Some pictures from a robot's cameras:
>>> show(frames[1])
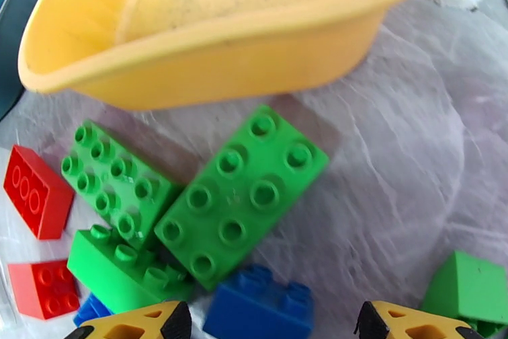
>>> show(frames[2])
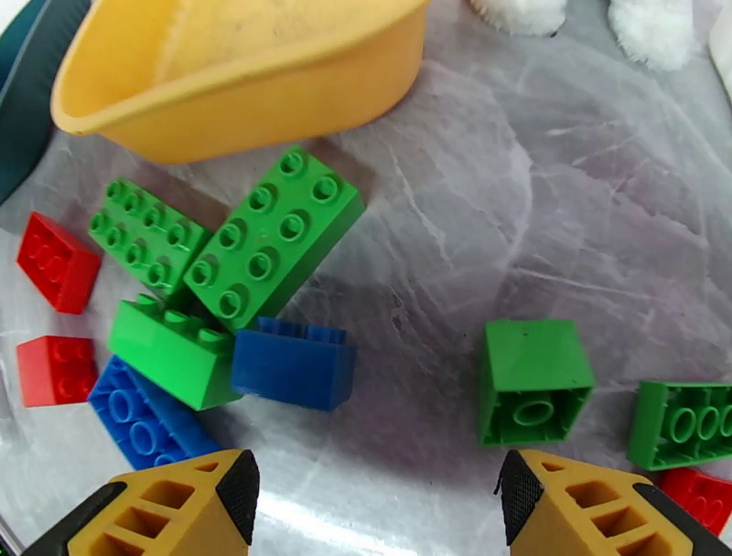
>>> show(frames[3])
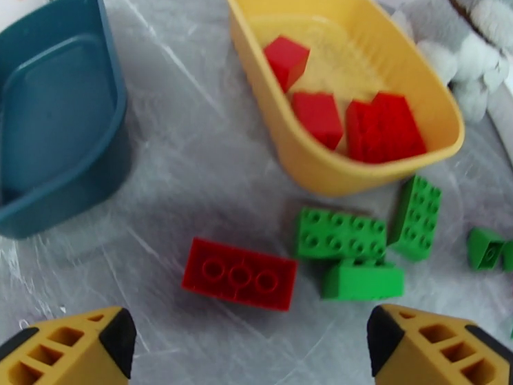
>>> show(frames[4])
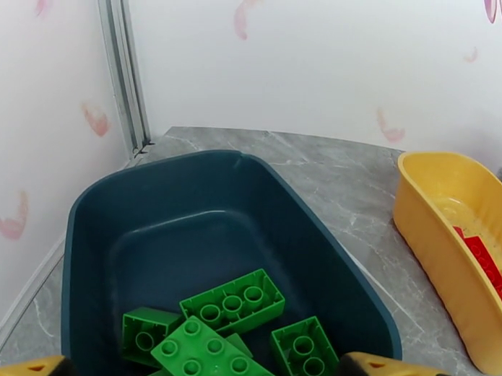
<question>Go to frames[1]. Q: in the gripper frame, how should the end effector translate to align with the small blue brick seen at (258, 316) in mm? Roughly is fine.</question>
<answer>Left by 6 millimetres, then up by 12 millimetres</answer>
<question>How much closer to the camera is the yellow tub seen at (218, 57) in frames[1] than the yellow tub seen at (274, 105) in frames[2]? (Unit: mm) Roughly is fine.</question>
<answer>41 millimetres</answer>
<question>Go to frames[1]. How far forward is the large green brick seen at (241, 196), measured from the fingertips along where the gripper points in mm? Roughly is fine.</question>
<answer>24 millimetres</answer>
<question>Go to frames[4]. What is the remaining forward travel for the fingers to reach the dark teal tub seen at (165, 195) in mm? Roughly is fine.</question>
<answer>201 millimetres</answer>
